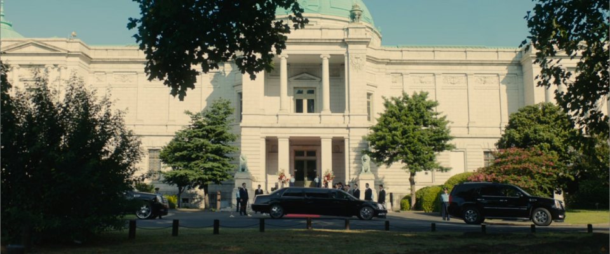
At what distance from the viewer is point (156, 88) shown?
55.0 meters

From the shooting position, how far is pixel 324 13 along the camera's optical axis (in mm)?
56125

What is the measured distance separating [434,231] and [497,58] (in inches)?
1567

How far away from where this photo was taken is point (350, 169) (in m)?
46.5

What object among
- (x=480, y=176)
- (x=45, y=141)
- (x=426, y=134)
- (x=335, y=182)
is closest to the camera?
(x=45, y=141)

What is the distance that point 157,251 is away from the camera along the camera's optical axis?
14219 millimetres

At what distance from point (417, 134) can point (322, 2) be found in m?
20.1

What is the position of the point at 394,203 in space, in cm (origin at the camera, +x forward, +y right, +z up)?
(4997, 749, -640)

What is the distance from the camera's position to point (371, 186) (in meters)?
42.9

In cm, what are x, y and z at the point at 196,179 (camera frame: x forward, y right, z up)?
(4253, -773, -377)

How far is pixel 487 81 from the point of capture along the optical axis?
5609cm

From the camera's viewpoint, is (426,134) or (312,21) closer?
(426,134)

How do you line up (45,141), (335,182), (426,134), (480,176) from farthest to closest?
1. (335,182)
2. (426,134)
3. (480,176)
4. (45,141)

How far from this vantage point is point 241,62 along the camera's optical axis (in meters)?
17.1

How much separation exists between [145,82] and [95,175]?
41.7m

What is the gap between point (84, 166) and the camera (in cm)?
1459

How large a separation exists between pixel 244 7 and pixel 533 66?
43.4m

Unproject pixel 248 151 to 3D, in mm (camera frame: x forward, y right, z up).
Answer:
(46094, -4351, -1868)

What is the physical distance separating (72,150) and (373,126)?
31848 mm

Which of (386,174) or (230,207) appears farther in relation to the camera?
(386,174)

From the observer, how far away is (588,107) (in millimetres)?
17344

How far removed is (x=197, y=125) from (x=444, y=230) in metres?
27.1

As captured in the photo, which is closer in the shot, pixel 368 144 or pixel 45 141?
pixel 45 141
